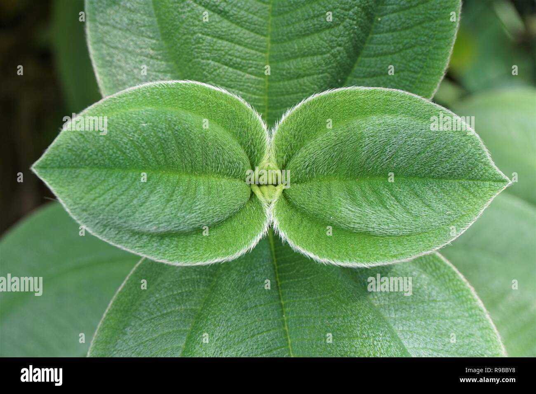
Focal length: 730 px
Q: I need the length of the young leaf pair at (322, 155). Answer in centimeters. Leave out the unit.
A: 10.9
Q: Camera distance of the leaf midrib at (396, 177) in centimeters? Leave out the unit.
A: 16.8
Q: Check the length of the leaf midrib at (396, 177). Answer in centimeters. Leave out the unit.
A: 5.1
